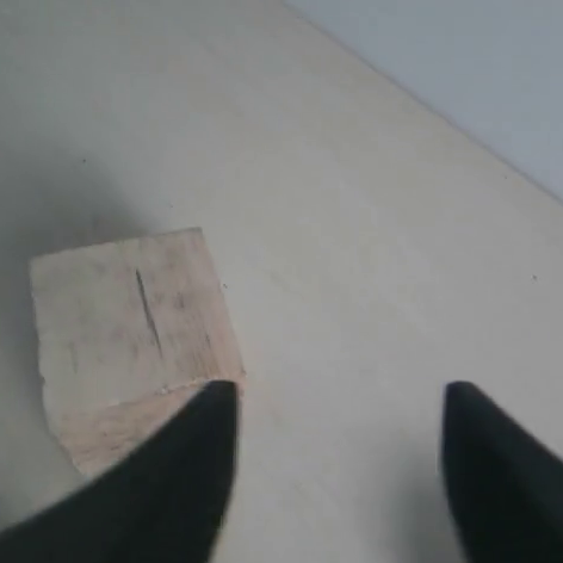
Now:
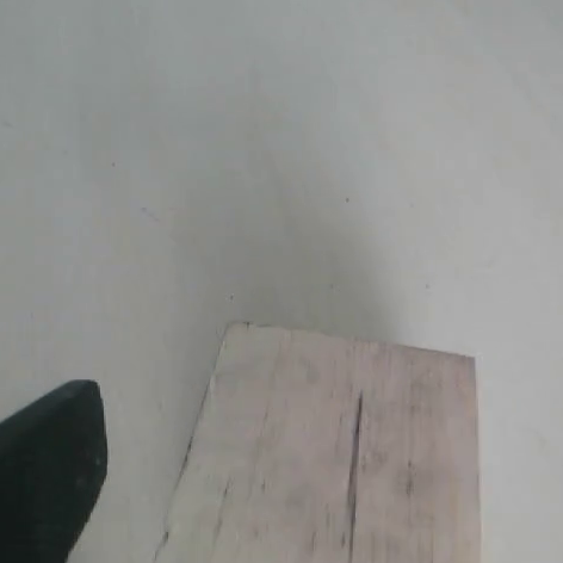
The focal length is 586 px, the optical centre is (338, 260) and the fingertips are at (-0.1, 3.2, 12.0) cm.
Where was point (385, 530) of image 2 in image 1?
[175, 329]
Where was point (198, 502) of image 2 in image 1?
[57, 357]
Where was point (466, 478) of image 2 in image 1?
[213, 288]
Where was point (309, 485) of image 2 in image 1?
[122, 325]
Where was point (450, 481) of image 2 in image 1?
[203, 292]
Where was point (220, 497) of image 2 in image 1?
[69, 350]
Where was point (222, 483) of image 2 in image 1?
[67, 343]
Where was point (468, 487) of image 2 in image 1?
[214, 292]
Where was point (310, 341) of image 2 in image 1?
[92, 251]
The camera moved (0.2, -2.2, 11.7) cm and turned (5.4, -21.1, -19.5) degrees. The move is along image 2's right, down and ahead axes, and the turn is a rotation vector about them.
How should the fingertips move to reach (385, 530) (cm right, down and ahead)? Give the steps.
Same point in image 1: (175, 329)
Lens distortion: small
Without the rotation = (175, 329) rotated by (-5.4, 21.1, 19.5) degrees = (368, 360)
Parallax in y = 360 − 530 = -170 px
Pixels from centre = 360 − 260 = 100 px
Depth = (focal length × move down − pixels from centre × move ahead) / parallax = (586 × (-2.2) − 100 × 11.7) / (-170) = (-1289.2 − 1170) / (-170) = -2459.2 / (-170) = 14.5 cm
Right of the camera = (x − centre x) × depth / focal length = (385 − 338) × 14.5 / 586 = 1.2 cm
Down from the camera = (y − centre y) × depth / focal length = (530 − 260) × 14.5 / 586 = 6.7 cm
Offset = (right, down, depth) − fingertips = (1.2, 6.7, 14.5) − (-0.1, 3.2, 12.0) = (1.3, 3.5, 2.5) cm
Between the fingers? no
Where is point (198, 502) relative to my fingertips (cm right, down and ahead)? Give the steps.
Same point in image 1: (57, 357)
Lens distortion: small
Without the rotation = (57, 357) rotated by (-5.4, 21.1, 19.5) degrees = (263, 345)
Parallax in y = 345 − 502 = -157 px
Pixels from centre = 345 − 260 = 85 px
Depth = (focal length × move down − pixels from centre × move ahead) / parallax = (586 × (-2.2) − 85 × 11.7) / (-157) = (-1289.2 − 994.5) / (-157) = -2283.7 / (-157) = 14.5 cm
Right of the camera = (x − centre x) × depth / focal length = (198 − 338) × 14.5 / 586 = -3.5 cm
Down from the camera = (y − centre y) × depth / focal length = (502 − 260) × 14.5 / 586 = 6.0 cm
Offset = (right, down, depth) − fingertips = (-3.5, 6.0, 14.5) − (-0.1, 3.2, 12.0) = (-3.4, 2.8, 2.5) cm
Between the fingers? no
